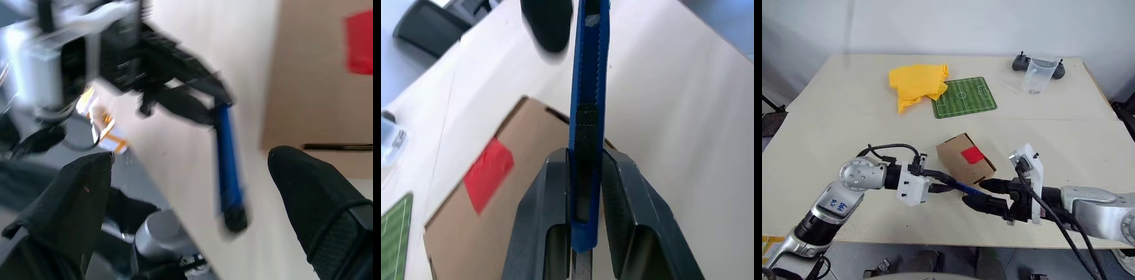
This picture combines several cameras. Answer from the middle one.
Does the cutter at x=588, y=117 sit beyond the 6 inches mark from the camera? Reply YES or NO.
NO
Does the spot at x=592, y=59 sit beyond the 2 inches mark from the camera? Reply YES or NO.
YES
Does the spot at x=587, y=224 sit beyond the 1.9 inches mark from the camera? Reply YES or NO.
YES
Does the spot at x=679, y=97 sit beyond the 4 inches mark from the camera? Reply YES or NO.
YES
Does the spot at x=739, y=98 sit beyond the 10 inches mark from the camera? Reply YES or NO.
NO
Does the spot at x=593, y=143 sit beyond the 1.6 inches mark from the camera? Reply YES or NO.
YES
